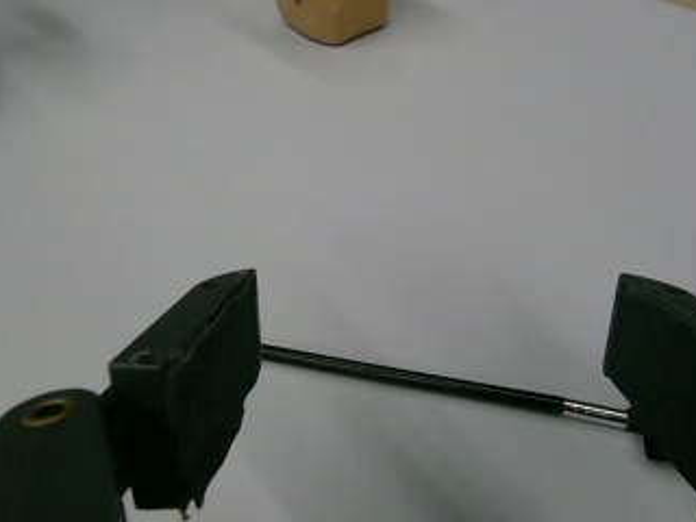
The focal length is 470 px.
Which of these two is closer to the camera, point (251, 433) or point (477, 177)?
point (251, 433)

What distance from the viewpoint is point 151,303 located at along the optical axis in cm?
20.2

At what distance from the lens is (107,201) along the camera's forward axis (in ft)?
0.808

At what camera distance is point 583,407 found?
14.8 centimetres

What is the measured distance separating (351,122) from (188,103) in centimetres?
10.5

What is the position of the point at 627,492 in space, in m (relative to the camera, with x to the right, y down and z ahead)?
(0.083, 0.069, 0.133)

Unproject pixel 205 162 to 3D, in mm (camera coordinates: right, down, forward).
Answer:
(-75, -52, 256)

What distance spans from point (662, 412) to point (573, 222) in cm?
13.6

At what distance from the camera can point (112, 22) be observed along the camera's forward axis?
380mm

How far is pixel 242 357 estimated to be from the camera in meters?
0.090

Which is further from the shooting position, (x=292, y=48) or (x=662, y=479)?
(x=292, y=48)

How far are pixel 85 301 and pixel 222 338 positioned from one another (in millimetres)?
152

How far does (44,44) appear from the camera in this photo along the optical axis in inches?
14.47

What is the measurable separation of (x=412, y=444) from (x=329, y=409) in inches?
1.20

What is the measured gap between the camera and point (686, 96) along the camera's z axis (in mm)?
247

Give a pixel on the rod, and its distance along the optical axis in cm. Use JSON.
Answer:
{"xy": [416, 379], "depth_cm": 16.3}

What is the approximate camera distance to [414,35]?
1.043 ft

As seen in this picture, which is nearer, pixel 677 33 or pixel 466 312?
pixel 466 312
